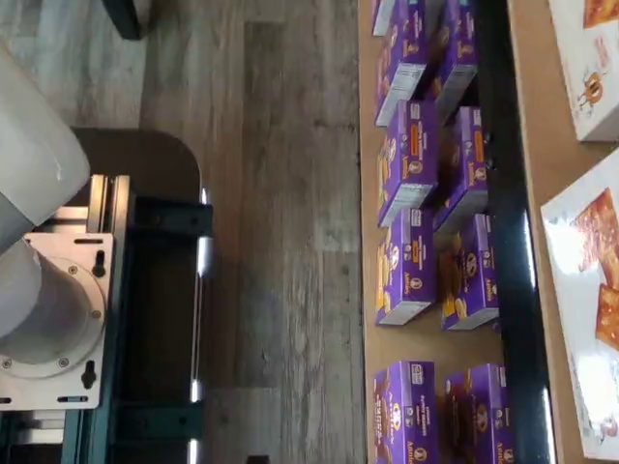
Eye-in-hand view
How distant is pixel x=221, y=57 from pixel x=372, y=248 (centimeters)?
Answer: Roughly 53.0 cm.
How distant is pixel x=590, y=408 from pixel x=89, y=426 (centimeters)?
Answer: Roughly 49.8 cm.
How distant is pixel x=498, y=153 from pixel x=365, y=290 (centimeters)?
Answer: Roughly 61.3 cm.
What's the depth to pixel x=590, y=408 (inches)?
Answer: I'd say 11.9 in.
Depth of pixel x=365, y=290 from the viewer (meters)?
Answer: Pixel x=365, y=290 sits about 1.011 m away.
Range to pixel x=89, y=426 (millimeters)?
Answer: About 610 mm from the camera.
